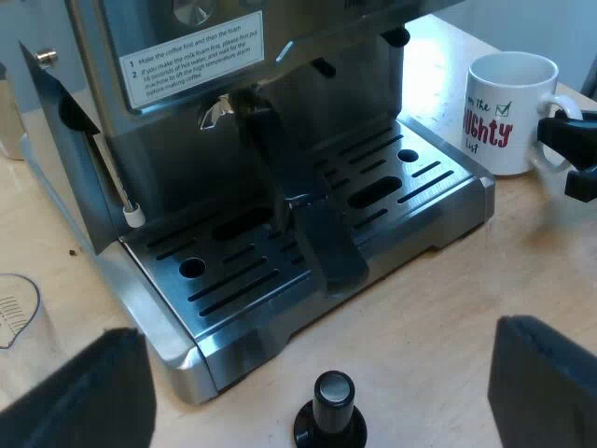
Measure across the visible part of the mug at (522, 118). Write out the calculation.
Physical span ~ 11.4 cm
Opposite edges: (517, 174), (529, 53)
Span in pixels = sqrt((529 - 517)**2 + (174 - 53)**2) = 122 px
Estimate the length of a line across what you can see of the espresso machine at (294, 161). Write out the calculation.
Physical span ~ 33.2 cm
Opposite edges: (61, 210), (431, 133)
Span in pixels = sqrt((431 - 61)**2 + (210 - 133)**2) = 378 px
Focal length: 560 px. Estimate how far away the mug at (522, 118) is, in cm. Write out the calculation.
Distance = focal length * physical span / span in pixels = 560 * 11.4 / 122 = 52.3 cm
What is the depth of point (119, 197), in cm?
40.8
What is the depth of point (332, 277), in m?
0.239
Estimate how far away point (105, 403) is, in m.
0.096
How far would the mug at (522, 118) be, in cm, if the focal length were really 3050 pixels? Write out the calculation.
Distance = focal length * physical span / span in pixels = 3050 * 11.4 / 122 = 285.0 cm
